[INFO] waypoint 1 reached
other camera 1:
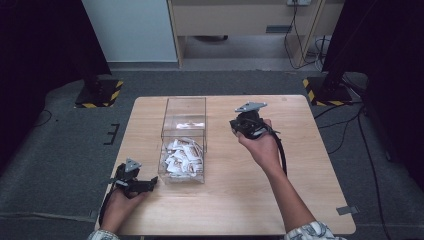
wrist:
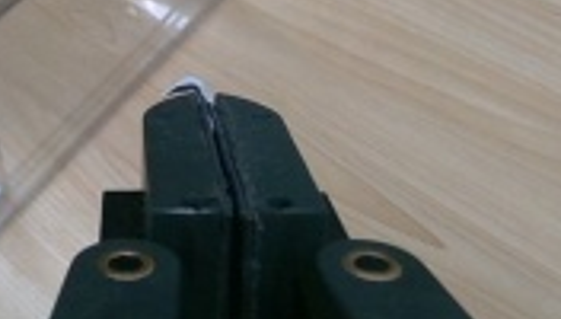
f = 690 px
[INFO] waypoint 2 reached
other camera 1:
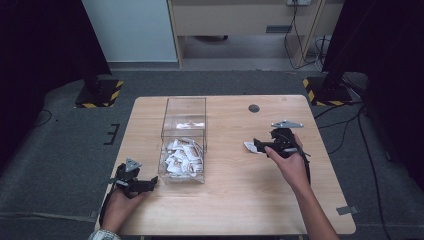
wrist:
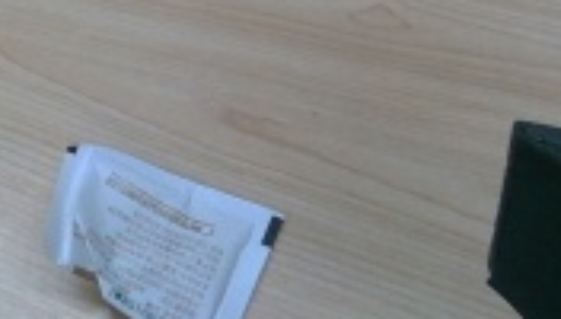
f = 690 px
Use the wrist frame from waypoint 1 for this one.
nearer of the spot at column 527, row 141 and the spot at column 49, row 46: The spot at column 49, row 46
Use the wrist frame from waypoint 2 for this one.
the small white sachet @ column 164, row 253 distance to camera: 7.8 in
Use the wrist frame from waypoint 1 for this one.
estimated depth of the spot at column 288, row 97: 12.8 in
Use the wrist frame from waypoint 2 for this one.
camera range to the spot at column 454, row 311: 8.1 in
